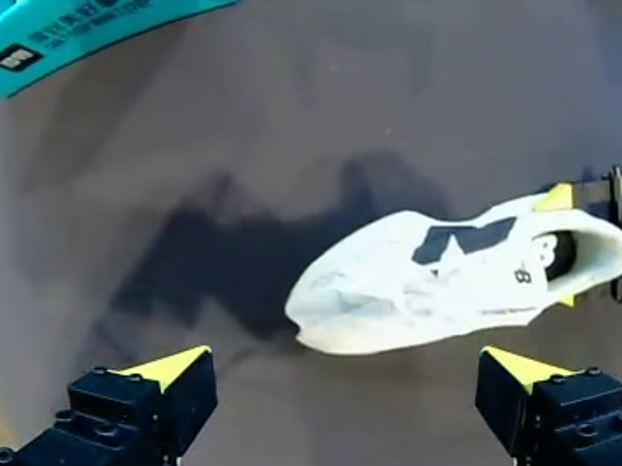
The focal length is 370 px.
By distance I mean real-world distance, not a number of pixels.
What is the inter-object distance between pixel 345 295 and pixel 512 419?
0.20 metres

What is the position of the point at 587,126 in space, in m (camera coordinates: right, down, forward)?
(0.298, -0.114, 0.306)

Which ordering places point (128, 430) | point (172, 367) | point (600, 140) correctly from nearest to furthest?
point (128, 430) → point (172, 367) → point (600, 140)

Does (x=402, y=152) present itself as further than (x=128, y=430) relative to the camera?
Yes

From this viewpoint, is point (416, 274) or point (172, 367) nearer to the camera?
point (172, 367)

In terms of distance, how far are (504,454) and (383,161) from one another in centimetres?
38.8

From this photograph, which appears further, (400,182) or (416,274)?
(400,182)

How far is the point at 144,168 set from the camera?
1.145 ft

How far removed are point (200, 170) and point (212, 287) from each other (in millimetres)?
115

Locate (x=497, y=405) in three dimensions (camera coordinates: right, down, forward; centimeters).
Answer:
(5.1, 5.0, 8.7)

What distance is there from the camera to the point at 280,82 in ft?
1.08

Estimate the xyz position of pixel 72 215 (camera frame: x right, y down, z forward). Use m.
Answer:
(-0.277, -0.016, 0.363)

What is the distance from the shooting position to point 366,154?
33.0 cm

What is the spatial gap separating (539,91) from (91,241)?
508 mm

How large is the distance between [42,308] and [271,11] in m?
0.45

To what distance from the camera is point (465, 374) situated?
347 mm

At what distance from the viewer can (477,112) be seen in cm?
31.7

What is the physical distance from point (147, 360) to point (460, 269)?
1.119ft

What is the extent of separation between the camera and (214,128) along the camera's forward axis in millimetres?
338

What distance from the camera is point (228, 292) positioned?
0.36 meters

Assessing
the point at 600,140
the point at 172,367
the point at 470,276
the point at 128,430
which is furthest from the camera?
the point at 600,140

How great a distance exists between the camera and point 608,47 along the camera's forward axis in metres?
0.29

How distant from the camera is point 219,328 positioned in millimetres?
361
